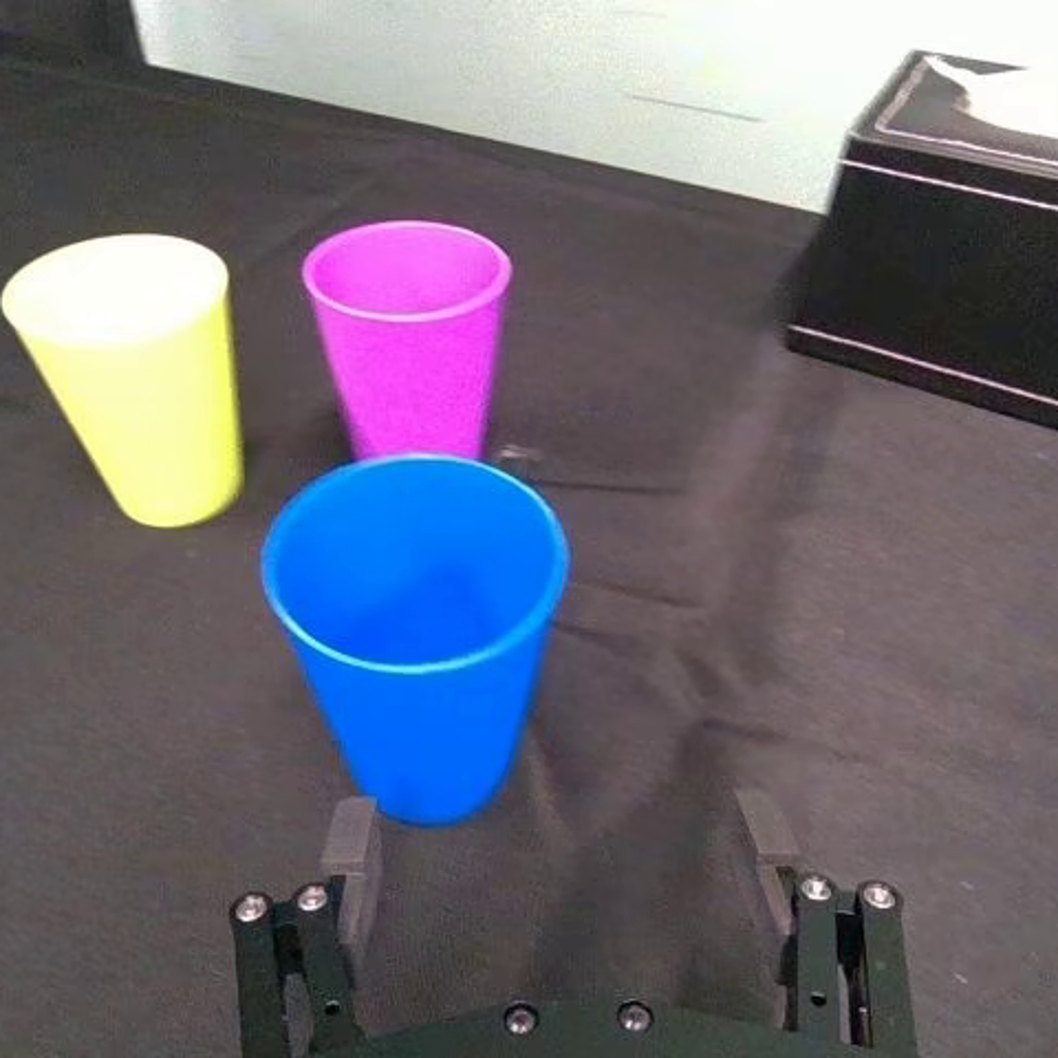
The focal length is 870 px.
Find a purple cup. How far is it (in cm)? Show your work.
Location: (408, 340)
Edges: (322, 339), (499, 339)
Apparent size = 499 - 322 = 177 px
True size ≈ 5.5 cm
Distance = focal length · true size / apparent size = 870 · 5.5 / 177 = 27.0 cm
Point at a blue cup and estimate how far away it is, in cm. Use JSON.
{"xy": [415, 640], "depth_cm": 24.7}
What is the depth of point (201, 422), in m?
0.278
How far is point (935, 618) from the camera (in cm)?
28.4
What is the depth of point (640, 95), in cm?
75.7
